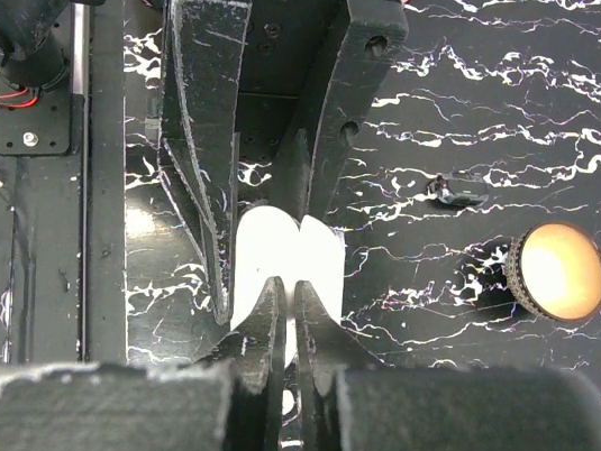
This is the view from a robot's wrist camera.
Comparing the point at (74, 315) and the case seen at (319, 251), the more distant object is the point at (74, 315).
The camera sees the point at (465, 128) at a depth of 56 centimetres.
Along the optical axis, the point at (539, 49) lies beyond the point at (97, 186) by 17 centimetres.
